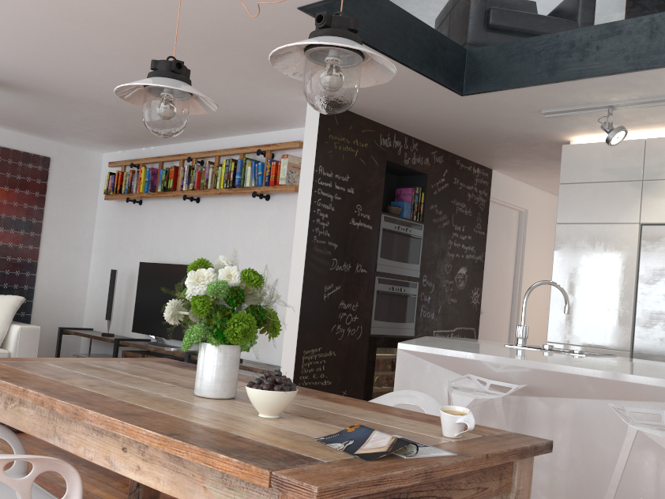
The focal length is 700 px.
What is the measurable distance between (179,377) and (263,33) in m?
2.14

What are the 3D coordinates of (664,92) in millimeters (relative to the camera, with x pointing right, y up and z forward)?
(2005, 947, 4170)

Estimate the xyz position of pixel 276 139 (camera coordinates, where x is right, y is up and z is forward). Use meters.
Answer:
(-0.49, 0.97, 6.20)

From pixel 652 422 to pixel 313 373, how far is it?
8.96ft

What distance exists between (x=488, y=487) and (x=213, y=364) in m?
0.89

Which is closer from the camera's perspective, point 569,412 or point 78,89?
point 569,412

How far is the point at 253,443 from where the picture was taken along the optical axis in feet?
5.15

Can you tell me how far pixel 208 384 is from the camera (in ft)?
7.08

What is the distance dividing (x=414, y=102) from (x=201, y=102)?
2.51m

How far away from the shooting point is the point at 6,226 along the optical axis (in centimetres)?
742

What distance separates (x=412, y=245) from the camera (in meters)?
5.93

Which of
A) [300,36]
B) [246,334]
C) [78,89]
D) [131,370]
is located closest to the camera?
[246,334]

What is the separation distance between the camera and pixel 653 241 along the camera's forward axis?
485cm

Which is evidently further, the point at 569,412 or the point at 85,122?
the point at 85,122

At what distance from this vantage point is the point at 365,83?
7.17 feet

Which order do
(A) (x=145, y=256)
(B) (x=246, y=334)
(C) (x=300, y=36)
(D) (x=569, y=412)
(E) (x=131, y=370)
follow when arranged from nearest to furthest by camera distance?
(B) (x=246, y=334), (E) (x=131, y=370), (D) (x=569, y=412), (C) (x=300, y=36), (A) (x=145, y=256)

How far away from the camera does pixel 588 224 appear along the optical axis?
204 inches

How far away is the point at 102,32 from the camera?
4202mm

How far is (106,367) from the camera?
2694mm

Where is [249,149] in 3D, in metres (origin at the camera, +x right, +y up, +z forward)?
(-0.72, 0.87, 6.19)

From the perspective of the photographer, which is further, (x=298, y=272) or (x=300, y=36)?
(x=298, y=272)

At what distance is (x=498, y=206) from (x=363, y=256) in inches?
90.9

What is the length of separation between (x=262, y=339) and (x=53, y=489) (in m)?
2.63
